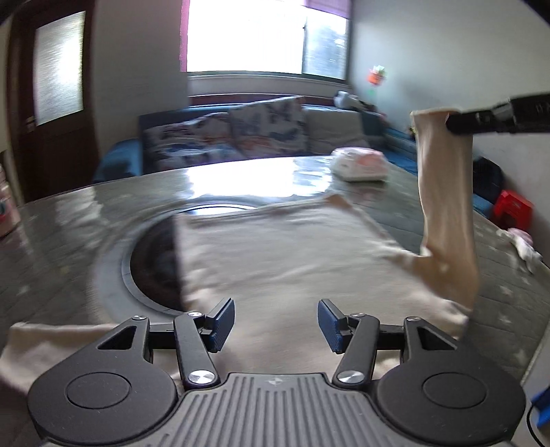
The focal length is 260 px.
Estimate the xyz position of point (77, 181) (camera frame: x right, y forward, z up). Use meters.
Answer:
(-1.697, 1.631, 0.514)

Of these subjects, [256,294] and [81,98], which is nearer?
[256,294]

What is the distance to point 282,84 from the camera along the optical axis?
2443 mm

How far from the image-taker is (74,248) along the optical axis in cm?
29.9

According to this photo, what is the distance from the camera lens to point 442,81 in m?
1.66

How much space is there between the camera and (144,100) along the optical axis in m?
1.53

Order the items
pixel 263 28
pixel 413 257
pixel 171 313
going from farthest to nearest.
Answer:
pixel 263 28 > pixel 413 257 > pixel 171 313

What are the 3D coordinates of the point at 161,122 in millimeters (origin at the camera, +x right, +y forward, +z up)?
(-849, 1584, 873)

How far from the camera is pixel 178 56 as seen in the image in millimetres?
1474

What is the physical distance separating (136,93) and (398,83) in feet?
8.31

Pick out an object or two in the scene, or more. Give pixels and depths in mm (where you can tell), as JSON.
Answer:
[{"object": "bench", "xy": [240, 179], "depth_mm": 528}, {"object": "window", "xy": [264, 37]}, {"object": "red stool", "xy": [514, 208]}]

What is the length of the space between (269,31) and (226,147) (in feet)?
5.95

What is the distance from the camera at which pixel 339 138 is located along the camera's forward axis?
2067 mm

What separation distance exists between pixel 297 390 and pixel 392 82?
307.6 centimetres

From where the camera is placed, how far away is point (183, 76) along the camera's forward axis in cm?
158.8

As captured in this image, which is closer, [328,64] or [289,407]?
[289,407]

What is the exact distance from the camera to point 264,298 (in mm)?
253

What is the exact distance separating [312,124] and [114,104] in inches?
64.32
